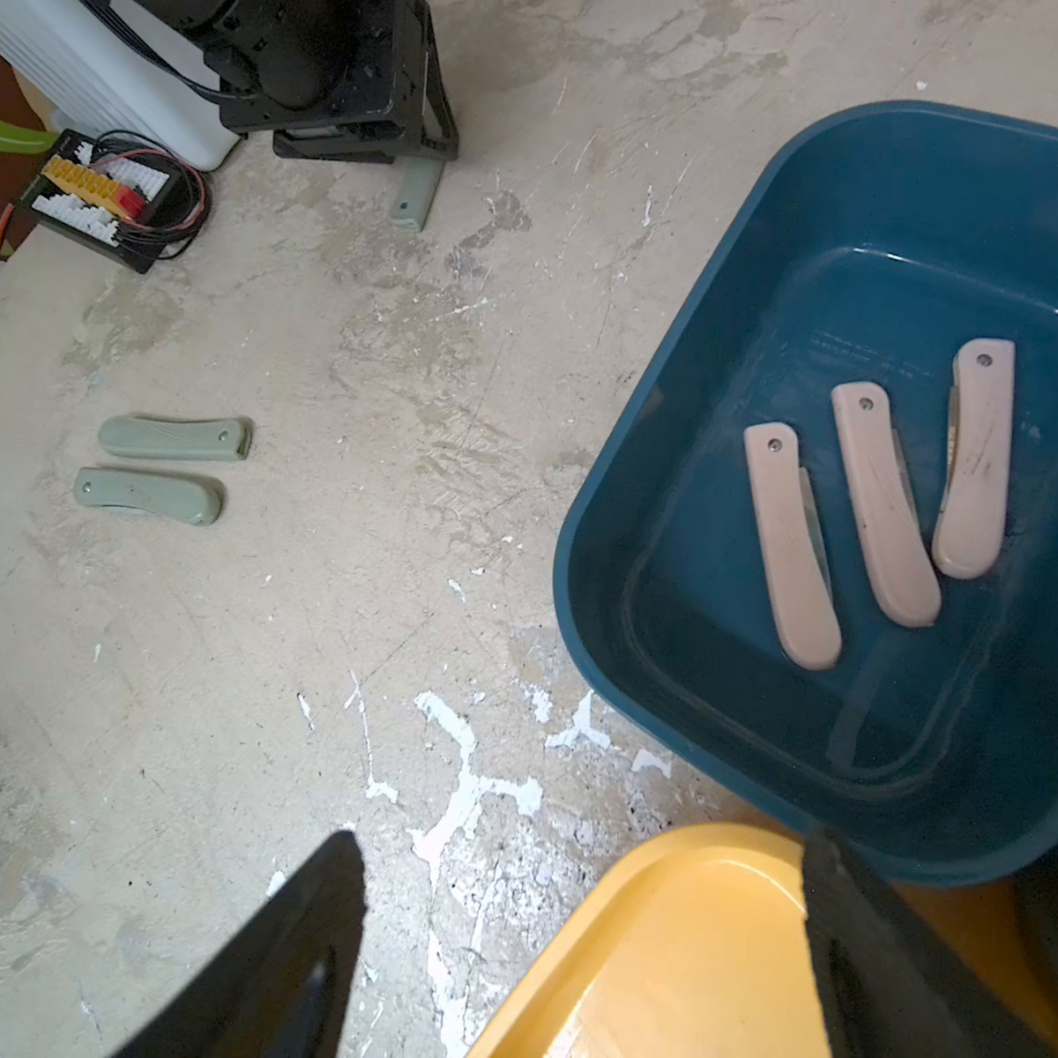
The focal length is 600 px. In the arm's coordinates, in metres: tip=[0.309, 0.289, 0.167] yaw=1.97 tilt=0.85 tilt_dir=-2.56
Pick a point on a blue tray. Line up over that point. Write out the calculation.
Blue tray: at (925, 229)
Going straight down, the gripper lands at: (659, 813)
Offset right in the image ≈ 0.128 m
Offset up in the image ≈ 0.222 m
Image right, in the arm's axes = (cos(yaw), sin(yaw)) = (cos(1.97), sin(1.97)) = (-0.389, 0.921)
Image up, in the arm's axes = (-sin(yaw), cos(yaw)) = (-0.921, -0.389)
Move = offset right * image right + offset up * image up = 0.128 * (-0.389, 0.921) + 0.222 * (-0.921, -0.389) = (-0.254, 0.032) m
Goal = tip + move = (0.309, 0.289) + (-0.254, 0.032) = (0.055, 0.321) m
Distance to move = sqrt((-0.254)^2 + 0.032^2) = 0.256 m
Lined up before moving (within 0.02 m)? 0.256 >= 0.02, so no
